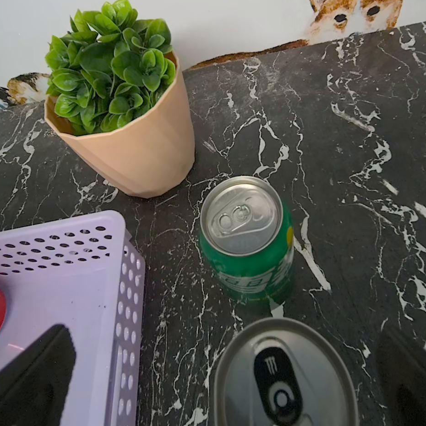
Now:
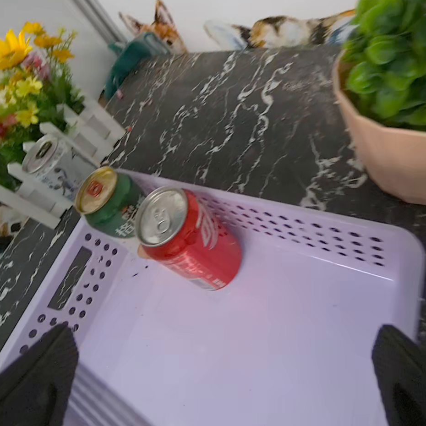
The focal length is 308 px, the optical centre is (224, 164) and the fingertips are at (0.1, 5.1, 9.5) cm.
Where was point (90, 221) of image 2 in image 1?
out of view
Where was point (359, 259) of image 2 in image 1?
[97, 257]
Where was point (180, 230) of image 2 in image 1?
out of view
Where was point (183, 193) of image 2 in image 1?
out of view
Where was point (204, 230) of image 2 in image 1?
out of view
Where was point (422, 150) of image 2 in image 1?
[112, 148]
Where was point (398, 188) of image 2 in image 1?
[130, 187]
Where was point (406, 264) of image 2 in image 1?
[123, 242]
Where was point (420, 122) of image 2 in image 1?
[108, 129]
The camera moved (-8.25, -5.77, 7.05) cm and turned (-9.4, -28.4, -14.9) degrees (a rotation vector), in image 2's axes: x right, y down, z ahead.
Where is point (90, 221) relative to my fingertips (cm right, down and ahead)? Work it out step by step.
Same point in image 1: out of view, so can't triangulate
Depth ≈ 32.2 cm
Right of the camera ≈ -14.1 cm
Down from the camera ≈ 5.6 cm
Offset = (right, down, depth) − fingertips = (-14.1, 5.6, 32.2) − (0.1, 5.1, 9.5) = (-14.2, 0.5, 22.7) cm
Between the fingers? no
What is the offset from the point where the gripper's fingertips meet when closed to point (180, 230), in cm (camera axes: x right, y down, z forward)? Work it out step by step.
Same point in image 1: out of view, so can't triangulate
Depth ≈ 25.4 cm
Right of the camera ≈ -3.7 cm
Down from the camera ≈ 5.1 cm
Offset = (right, down, depth) − fingertips = (-3.7, 5.1, 25.4) − (0.1, 5.1, 9.5) = (-3.8, 0.0, 15.9) cm
Between the fingers? no
